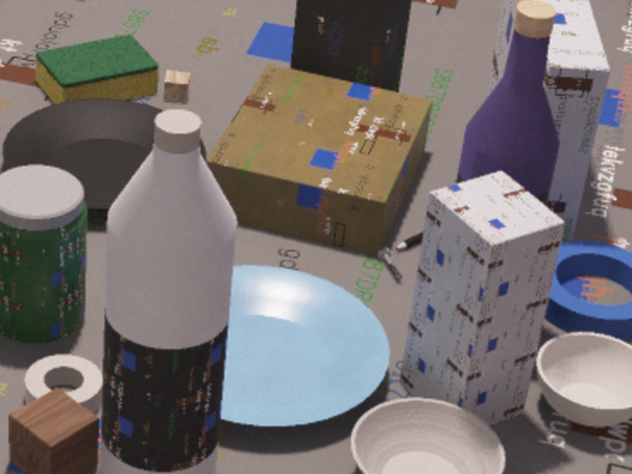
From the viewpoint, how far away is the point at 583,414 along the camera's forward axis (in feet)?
4.44

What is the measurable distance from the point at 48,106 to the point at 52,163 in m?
0.07

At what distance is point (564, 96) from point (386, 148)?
18.4 cm

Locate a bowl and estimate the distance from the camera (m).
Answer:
(595, 379), 1.424 m

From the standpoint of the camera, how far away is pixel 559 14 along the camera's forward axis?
5.089 ft

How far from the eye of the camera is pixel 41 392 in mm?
1325

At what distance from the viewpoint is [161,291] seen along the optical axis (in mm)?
1142

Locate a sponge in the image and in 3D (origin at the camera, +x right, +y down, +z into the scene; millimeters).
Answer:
(98,71), at (-217, -166, 1704)

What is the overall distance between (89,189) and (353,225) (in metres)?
0.25

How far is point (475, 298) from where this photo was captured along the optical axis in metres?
1.28

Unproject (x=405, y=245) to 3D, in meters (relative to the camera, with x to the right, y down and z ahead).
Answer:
(0.081, 0.008, 1.557)

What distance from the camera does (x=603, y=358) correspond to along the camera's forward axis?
1.43m

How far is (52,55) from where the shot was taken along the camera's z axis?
1.72 meters

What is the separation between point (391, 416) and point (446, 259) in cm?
13.2

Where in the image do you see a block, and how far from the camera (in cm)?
(177,86), 172.3 cm

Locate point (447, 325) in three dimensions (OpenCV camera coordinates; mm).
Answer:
(101, 69, 1325)

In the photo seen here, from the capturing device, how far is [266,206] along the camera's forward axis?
61.15 inches
